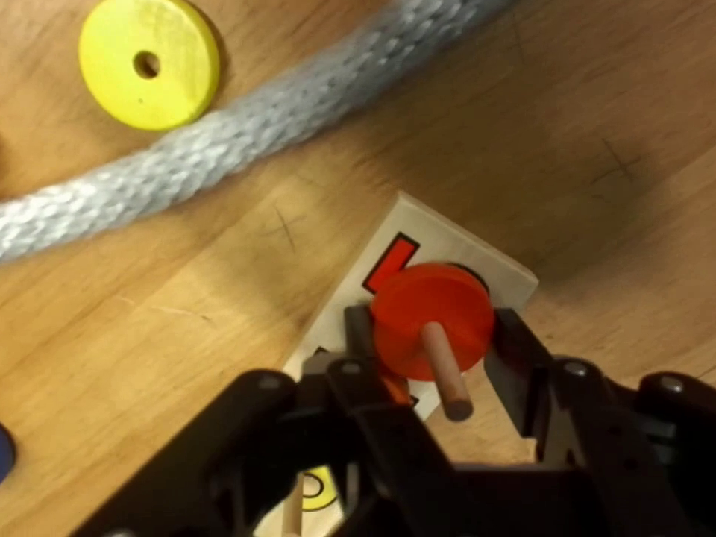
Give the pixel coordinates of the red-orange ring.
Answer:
[414,317]

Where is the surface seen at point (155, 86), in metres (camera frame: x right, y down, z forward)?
(-0.056, -0.050, 0.148)

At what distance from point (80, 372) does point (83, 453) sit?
0.039 m

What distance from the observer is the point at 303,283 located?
0.185 metres

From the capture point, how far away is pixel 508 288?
17.7 centimetres

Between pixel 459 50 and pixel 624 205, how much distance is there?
73 millimetres

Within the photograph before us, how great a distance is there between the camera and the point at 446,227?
0.169 metres

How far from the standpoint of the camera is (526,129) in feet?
0.547

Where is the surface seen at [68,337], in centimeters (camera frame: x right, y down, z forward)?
(-10.3, 2.5, 19.0)

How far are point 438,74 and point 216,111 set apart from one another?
0.211 ft

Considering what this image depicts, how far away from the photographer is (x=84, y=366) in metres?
0.195

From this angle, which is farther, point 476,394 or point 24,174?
point 476,394

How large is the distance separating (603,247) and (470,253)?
4.7 centimetres

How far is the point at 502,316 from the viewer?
0.162m

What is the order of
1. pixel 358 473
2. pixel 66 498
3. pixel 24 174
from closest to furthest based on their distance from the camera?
pixel 358 473, pixel 24 174, pixel 66 498

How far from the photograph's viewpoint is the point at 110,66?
146mm

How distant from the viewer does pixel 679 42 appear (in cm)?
15.9

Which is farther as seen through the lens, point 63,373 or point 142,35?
point 63,373
